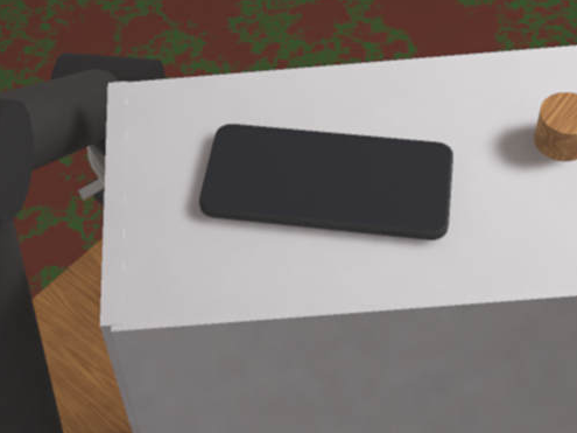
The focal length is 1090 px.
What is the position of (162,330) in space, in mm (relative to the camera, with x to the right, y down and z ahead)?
(-67, 61, 579)

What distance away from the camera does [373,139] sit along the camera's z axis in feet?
2.104

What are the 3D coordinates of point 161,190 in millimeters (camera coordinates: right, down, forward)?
(-74, -15, 633)

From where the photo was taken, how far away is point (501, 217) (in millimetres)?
615

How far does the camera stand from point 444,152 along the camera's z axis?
0.634 meters

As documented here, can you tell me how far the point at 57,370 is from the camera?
1.107 m

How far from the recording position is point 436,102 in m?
0.669

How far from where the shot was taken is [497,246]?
60.3cm

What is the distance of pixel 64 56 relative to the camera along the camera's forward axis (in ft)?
2.638

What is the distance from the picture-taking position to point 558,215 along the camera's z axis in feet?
2.017

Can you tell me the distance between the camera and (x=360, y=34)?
2.368 meters
